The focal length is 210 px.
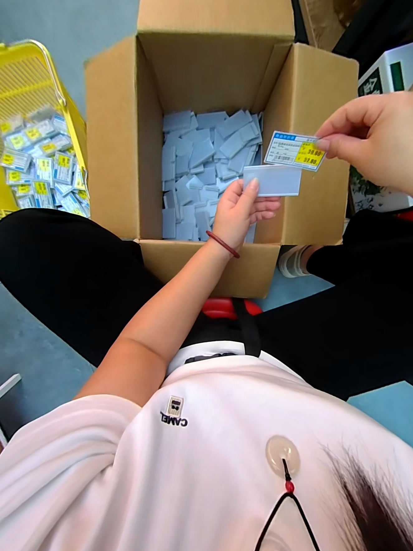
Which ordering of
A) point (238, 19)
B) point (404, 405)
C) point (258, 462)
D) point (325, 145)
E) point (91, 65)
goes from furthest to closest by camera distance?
point (404, 405) → point (91, 65) → point (238, 19) → point (325, 145) → point (258, 462)

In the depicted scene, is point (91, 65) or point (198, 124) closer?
point (91, 65)

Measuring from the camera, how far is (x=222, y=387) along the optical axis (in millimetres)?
195

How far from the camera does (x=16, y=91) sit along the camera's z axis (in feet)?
1.966

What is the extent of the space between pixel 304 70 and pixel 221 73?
203mm

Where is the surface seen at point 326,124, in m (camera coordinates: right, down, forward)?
(0.137, -0.171, 0.243)

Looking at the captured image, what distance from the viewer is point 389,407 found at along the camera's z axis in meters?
0.778

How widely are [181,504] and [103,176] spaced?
1.572 ft

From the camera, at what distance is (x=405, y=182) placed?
20.2 centimetres

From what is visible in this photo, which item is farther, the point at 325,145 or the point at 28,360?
the point at 28,360

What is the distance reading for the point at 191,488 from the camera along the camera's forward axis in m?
0.138

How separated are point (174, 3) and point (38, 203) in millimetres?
546

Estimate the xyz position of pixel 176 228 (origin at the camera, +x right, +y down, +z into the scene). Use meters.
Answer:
(-0.085, -0.132, 0.605)

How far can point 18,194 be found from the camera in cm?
59.7

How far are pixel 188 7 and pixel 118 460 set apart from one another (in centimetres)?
63.3

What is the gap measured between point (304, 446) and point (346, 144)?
0.293 meters

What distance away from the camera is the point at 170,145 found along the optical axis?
0.580m

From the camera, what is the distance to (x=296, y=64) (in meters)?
0.371

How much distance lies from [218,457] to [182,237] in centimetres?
51.5

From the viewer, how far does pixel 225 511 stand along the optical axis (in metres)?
0.137

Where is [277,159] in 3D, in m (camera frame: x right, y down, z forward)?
(0.095, -0.155, 0.287)

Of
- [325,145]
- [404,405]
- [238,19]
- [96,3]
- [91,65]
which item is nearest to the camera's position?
[325,145]

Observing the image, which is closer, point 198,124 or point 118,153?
point 118,153
